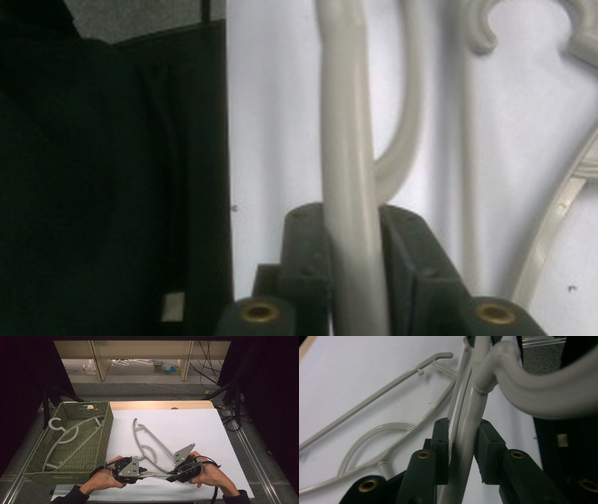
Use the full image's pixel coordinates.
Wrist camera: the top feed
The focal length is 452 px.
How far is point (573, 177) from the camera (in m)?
0.187
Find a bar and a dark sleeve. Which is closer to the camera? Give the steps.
Bar: at (347, 169), depth ≈ 9.8 cm
Dark sleeve: at (25, 218), depth ≈ 24.4 cm
Depths: 9.8 < 24.4
Closer: bar
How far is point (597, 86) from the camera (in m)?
0.206
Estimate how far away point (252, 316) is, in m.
0.070
